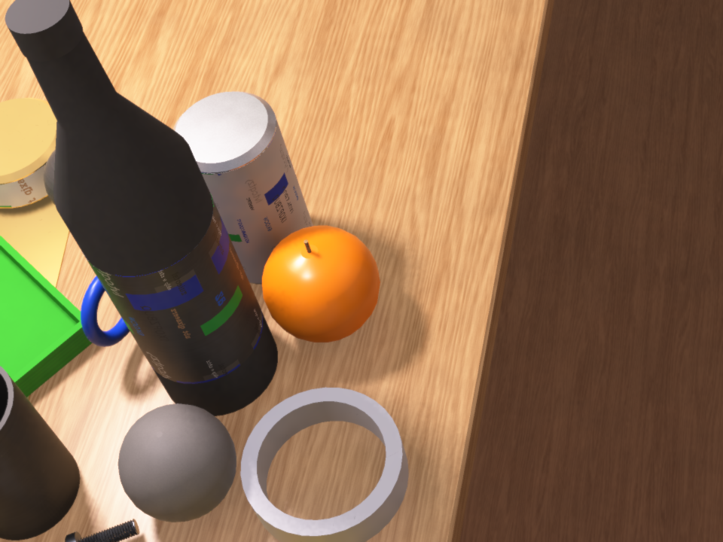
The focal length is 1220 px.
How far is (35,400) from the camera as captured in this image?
79.0 cm

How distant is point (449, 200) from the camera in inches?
32.54

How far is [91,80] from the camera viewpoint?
1.858 feet

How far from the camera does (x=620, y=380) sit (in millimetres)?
1591

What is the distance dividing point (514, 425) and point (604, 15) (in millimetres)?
770

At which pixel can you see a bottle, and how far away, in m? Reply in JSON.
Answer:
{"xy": [146, 223], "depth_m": 0.611}

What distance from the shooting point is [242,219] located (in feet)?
2.471

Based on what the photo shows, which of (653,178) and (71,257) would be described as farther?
(653,178)

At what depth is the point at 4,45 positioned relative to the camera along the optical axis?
3.316 ft

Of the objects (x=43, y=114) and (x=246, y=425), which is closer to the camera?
(x=246, y=425)

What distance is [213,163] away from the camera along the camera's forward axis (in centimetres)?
71.7

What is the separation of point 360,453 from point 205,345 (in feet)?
0.372

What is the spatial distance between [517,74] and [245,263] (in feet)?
0.825

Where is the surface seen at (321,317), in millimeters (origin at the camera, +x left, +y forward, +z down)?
(24, 731, 28)

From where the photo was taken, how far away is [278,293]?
2.413 ft

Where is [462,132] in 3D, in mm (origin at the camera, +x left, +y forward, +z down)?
(-71, 861, -98)

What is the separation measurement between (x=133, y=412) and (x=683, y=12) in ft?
4.780

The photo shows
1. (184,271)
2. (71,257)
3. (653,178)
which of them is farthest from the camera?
(653,178)
